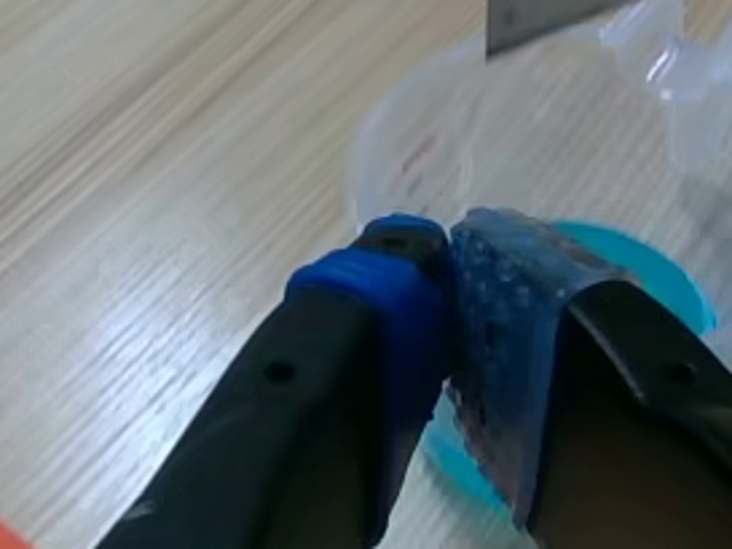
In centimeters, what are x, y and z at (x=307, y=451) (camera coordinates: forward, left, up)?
(7.8, 0.4, -1.3)

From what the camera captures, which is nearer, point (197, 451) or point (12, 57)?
point (197, 451)

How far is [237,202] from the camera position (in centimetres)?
32.7

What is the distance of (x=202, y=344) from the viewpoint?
294 mm

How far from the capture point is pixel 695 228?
264 mm

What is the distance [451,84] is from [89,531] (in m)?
0.139

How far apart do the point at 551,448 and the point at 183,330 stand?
21.0cm

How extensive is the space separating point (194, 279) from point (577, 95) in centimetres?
12.5

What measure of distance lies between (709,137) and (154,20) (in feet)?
0.742

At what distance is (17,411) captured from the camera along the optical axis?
0.933ft

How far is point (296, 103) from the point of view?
354mm

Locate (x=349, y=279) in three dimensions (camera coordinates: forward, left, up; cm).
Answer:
(10.0, 0.2, 0.0)

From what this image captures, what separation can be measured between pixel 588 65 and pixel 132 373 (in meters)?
0.146

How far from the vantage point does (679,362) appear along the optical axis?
0.281 ft

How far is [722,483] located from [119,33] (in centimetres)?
34.8

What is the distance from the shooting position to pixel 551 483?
0.100 metres

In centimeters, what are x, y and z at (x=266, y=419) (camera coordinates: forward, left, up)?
(7.9, 0.7, -1.1)

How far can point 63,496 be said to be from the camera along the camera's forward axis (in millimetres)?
268

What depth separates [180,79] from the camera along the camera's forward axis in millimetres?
366
